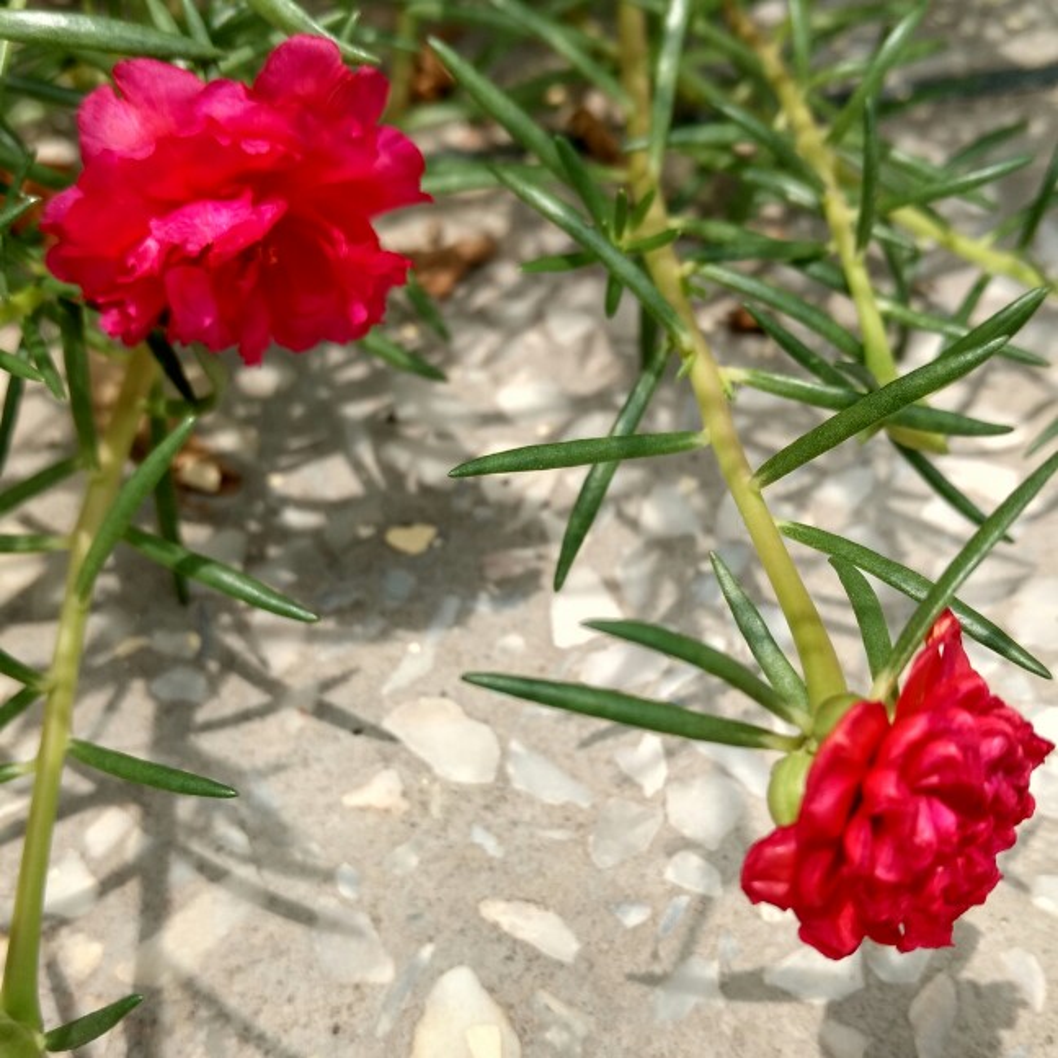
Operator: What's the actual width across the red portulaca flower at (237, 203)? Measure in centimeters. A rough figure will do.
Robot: Just about 3 cm.
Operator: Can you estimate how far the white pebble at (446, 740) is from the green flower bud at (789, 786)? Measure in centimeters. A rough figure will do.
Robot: About 6 cm apart.
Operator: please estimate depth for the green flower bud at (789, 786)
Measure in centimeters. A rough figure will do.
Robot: I'd estimate 14 cm.
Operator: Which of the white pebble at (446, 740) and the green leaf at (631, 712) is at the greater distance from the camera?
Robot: It's the white pebble.
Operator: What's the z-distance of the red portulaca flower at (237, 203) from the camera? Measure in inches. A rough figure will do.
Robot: 6 in.
